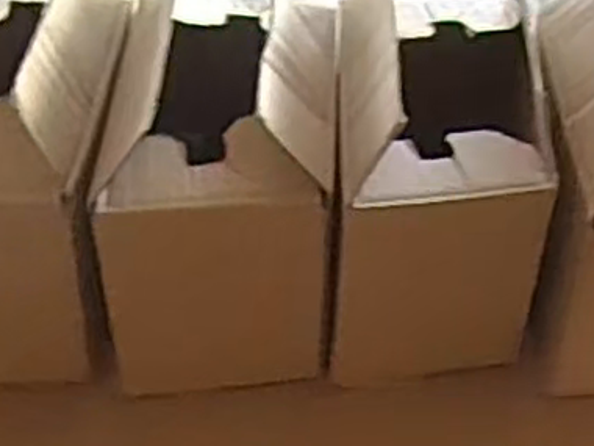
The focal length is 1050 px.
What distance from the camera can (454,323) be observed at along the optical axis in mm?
686

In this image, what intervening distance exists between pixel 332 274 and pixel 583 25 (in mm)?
238

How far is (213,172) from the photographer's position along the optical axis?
61.1 cm

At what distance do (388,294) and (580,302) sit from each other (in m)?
0.121

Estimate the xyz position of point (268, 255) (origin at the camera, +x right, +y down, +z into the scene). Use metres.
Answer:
(-0.017, 0.019, 0.622)

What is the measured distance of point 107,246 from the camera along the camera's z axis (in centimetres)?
61.5

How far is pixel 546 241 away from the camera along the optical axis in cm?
63.8

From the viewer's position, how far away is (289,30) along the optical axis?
0.659 meters

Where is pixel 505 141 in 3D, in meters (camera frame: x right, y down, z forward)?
(0.129, -0.051, 0.645)

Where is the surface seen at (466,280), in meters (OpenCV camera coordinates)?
(0.107, 0.036, 0.658)

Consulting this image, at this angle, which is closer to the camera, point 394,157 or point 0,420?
point 394,157

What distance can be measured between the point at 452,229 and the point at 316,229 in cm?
8.2

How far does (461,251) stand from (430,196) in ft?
0.164

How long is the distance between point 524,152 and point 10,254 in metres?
0.309

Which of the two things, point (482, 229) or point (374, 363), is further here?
point (374, 363)

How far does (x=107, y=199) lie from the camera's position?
59.8 centimetres

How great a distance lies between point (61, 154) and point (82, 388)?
18.8cm

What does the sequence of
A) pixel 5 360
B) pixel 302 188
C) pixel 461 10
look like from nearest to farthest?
pixel 302 188 < pixel 5 360 < pixel 461 10

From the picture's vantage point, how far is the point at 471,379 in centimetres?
71.5

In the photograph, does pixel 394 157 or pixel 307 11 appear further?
pixel 307 11

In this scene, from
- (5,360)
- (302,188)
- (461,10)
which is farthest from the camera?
(461,10)

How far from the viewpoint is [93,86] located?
661mm

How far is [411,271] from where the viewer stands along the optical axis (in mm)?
648
